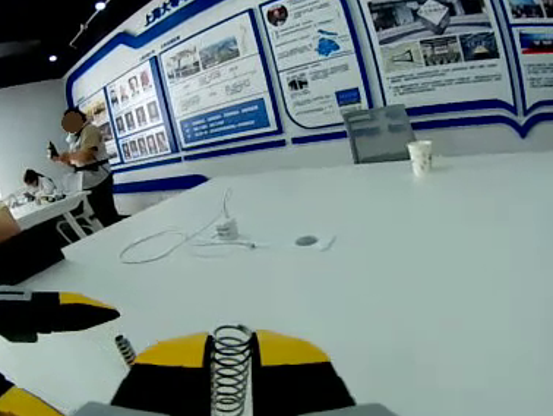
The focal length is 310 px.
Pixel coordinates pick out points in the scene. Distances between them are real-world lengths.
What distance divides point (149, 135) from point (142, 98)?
1.420 ft

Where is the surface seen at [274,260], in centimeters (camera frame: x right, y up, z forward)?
(-0.3, -8.5, 49.9)

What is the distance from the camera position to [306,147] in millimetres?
2380

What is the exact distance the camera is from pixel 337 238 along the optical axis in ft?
1.741

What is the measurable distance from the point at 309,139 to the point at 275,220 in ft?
5.808

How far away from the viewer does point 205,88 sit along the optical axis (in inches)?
102.39

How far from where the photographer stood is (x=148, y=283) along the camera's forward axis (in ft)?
1.579

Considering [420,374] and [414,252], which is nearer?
[420,374]

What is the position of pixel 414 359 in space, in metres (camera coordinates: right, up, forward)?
(0.131, -0.139, 0.239)

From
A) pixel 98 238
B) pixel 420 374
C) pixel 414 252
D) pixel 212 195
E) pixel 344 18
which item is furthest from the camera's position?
pixel 344 18

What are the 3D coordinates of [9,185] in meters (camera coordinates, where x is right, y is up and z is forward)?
(-3.767, 0.262, 3.154)

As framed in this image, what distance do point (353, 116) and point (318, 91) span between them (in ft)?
1.585

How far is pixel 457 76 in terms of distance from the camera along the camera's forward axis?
64.43 inches

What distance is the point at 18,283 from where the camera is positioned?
0.531 metres

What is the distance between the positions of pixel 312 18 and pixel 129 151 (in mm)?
2723

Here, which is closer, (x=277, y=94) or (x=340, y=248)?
(x=340, y=248)

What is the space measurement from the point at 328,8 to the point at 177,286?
2133mm

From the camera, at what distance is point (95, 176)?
2266 millimetres

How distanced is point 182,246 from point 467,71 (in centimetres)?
199.6

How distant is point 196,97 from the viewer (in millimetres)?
2689

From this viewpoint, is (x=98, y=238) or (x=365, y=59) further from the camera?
(x=365, y=59)

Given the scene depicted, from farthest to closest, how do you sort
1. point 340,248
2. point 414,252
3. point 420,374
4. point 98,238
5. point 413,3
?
1. point 413,3
2. point 98,238
3. point 340,248
4. point 414,252
5. point 420,374

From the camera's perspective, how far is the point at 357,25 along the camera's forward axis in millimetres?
1804
